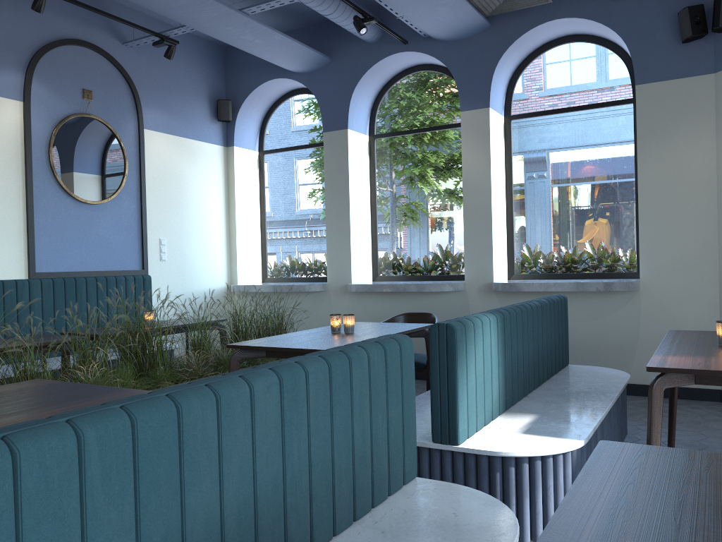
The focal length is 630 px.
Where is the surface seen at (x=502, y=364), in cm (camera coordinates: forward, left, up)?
(305, -69, -46)

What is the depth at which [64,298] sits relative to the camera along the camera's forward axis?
18.5 feet

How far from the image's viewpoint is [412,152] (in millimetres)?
6981

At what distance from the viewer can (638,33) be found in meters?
5.37

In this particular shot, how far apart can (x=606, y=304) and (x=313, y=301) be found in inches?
123

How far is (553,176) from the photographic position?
20.4 ft

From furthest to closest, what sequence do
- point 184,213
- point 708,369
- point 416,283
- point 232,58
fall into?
point 232,58 → point 184,213 → point 416,283 → point 708,369

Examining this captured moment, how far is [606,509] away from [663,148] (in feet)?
16.1

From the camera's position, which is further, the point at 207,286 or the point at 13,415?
the point at 207,286

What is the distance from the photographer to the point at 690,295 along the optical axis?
5.21 m

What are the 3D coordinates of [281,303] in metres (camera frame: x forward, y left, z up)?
(7.30, 0.93, -0.38)

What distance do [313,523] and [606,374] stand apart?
2.96 meters

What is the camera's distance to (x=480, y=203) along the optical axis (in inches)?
240

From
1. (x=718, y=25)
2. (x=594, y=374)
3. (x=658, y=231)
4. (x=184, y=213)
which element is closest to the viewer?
(x=594, y=374)

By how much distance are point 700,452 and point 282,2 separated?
199 inches

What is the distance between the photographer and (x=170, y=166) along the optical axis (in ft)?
22.5

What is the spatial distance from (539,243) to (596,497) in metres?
5.37

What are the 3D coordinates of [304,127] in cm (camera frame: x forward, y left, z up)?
(769, 70, 176)

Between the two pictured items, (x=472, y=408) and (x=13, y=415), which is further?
(x=472, y=408)

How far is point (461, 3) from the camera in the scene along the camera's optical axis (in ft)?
17.8

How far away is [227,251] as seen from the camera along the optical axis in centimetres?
763

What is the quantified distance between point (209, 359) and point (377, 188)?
3.54 m

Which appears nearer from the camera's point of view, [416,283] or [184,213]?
[416,283]
